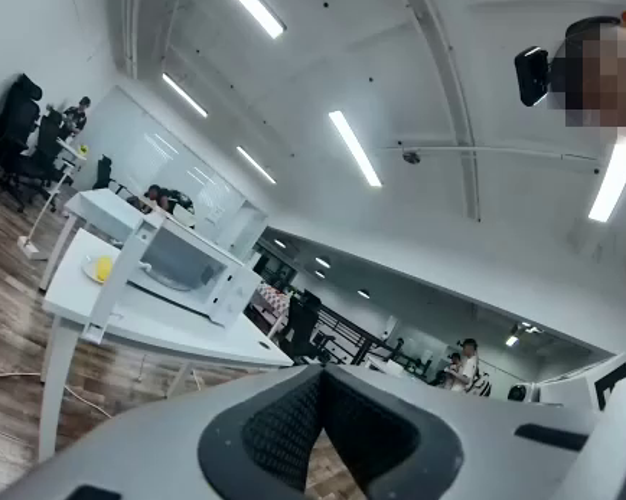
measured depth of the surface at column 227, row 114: 16 feet
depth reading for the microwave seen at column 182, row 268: 3 feet
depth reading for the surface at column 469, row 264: 10 feet
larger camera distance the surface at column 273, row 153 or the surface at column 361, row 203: the surface at column 273, row 153
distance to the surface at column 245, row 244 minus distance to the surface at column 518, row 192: 13 feet
